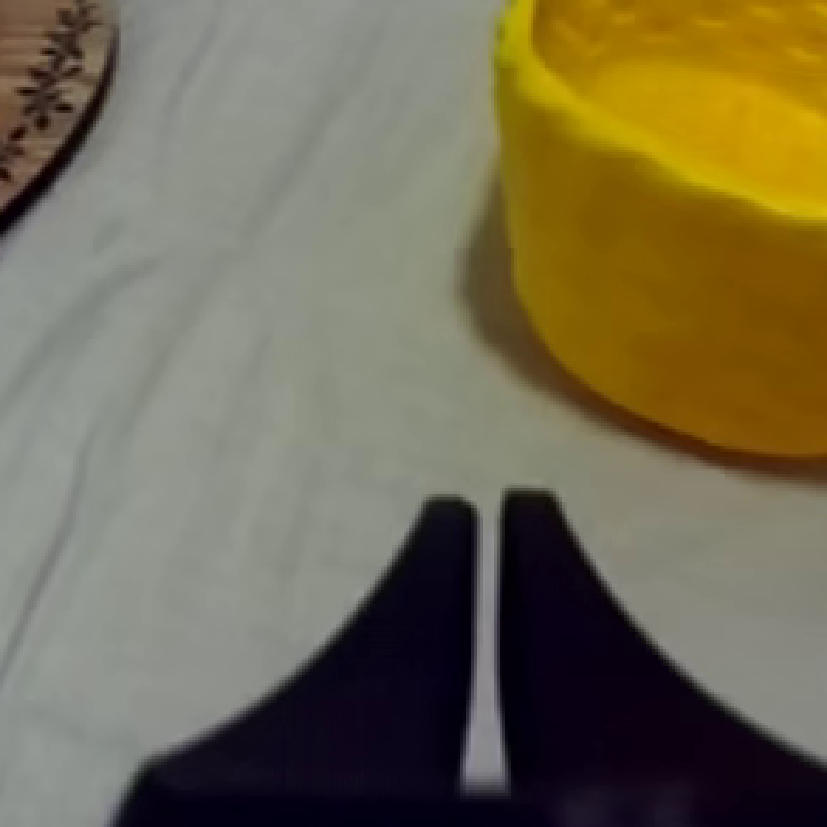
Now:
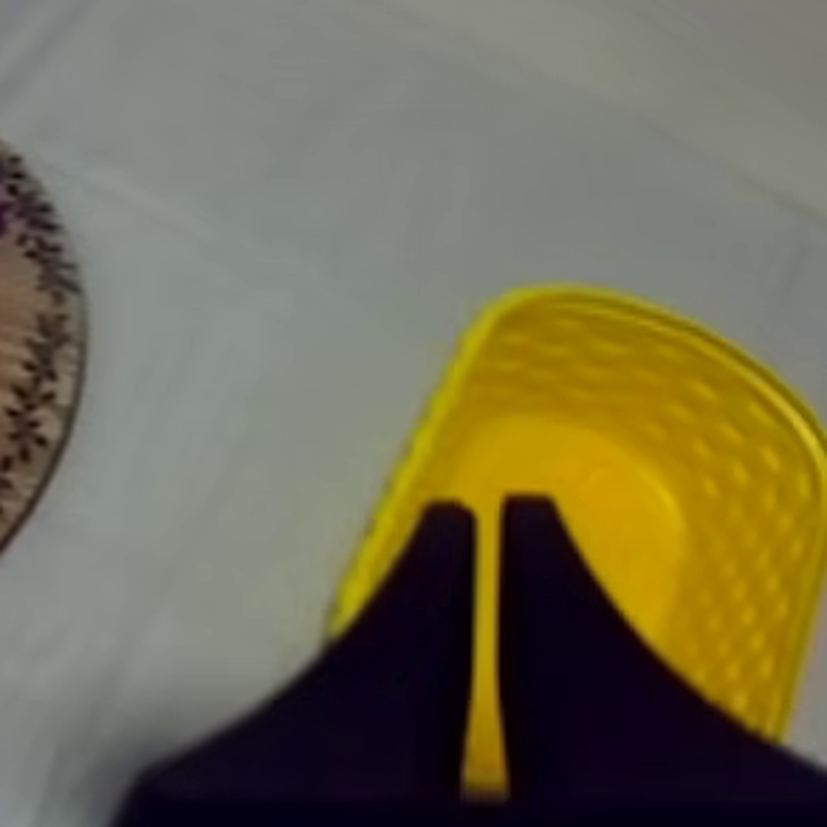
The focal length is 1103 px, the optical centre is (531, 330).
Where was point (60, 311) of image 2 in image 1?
[86, 4]
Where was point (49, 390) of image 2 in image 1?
[73, 66]
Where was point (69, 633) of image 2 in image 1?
[101, 308]
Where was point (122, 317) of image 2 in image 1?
[158, 19]
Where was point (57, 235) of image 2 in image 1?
out of view
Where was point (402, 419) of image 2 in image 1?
hidden
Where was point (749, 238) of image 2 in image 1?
out of view
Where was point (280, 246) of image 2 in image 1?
out of view
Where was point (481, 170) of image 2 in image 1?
out of view
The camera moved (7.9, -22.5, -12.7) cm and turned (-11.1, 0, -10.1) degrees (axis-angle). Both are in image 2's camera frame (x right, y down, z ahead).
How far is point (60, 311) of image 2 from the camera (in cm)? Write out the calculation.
In image 1: (86, 4)
Lens distortion: too large to triangulate
Depth ≈ 49.3 cm
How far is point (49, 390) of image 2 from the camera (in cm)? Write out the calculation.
In image 1: (73, 66)
Lens distortion: too large to triangulate
Depth ≈ 47.5 cm
